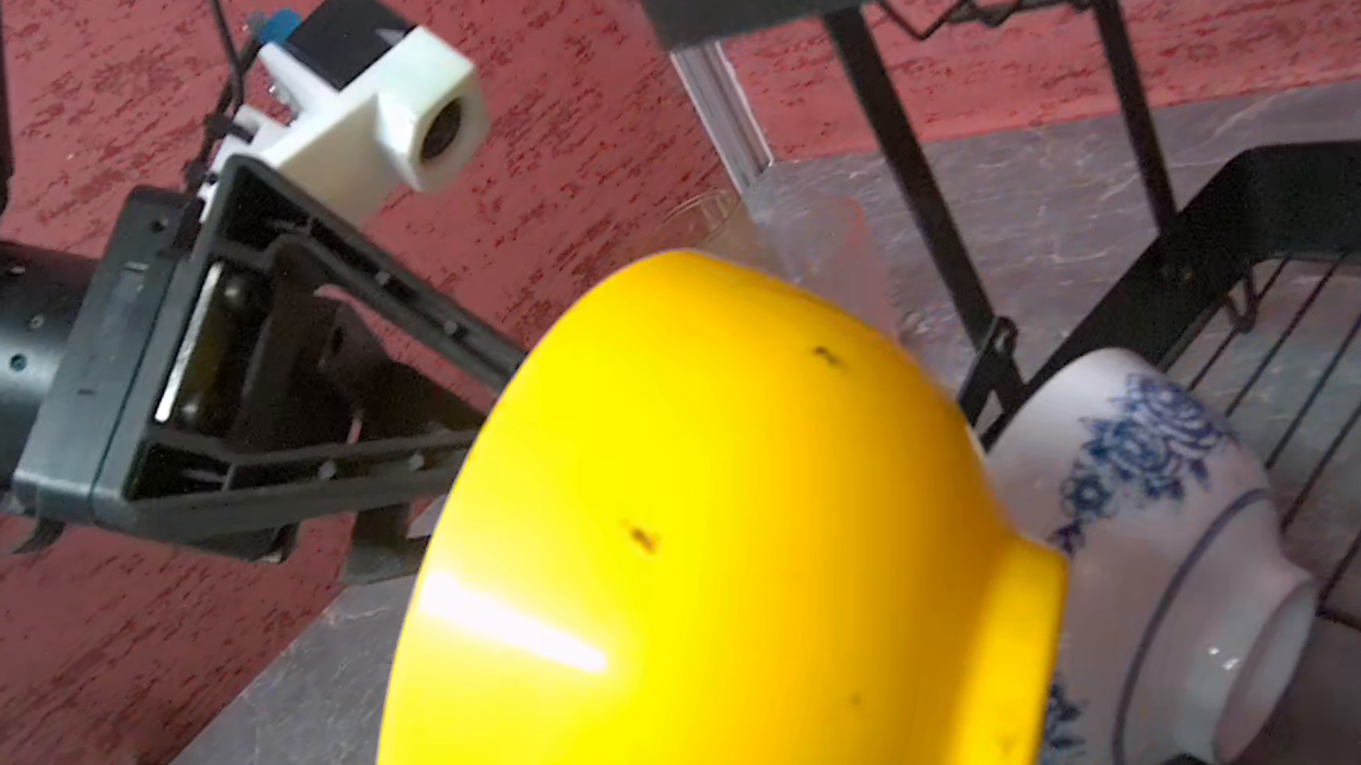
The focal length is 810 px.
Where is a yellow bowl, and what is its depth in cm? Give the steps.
Pixel: (727, 646)
Edge pixels: (405, 618), (1035, 748)
Span in pixels = √((1035 − 405)² + (748 − 618)²) = 643 px
True span ≈ 6.4 cm
Distance from the camera = focal length × true span ÷ span in pixels = 810 × 6.4 ÷ 643 = 8.1 cm
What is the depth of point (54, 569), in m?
0.55
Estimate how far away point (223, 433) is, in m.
0.15
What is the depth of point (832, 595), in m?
0.08
